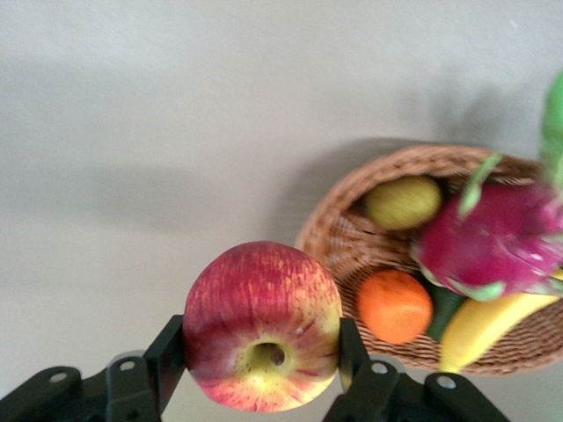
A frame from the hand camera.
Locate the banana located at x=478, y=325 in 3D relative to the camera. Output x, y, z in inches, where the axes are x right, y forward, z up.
7.1, 12.4, -4.1
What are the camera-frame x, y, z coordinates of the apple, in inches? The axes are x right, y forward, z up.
-0.3, 5.0, -1.5
